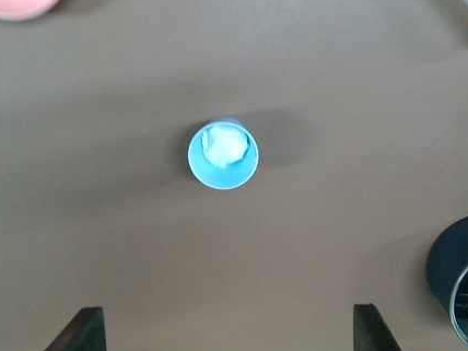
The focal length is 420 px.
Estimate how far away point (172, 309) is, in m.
0.611
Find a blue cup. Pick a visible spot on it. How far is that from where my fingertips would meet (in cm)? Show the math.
Where the fingertips would meet: pixel (230, 311), depth ≈ 16.4 cm
Blue cup: pixel (223, 150), depth ≈ 52.7 cm
Forward = object depth - fingertip depth = 52.7 - 16.4 = 36.3 cm
Right of the fingertips ≈ -3.3 cm
Down from the fingertips ≈ -6.8 cm
Straight-line distance = √(forward² + right² + down²) = √(36.3² + (-3.3)² + (-6.8)²) = 37.1 cm
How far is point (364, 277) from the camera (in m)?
0.611
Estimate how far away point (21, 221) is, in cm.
56.1
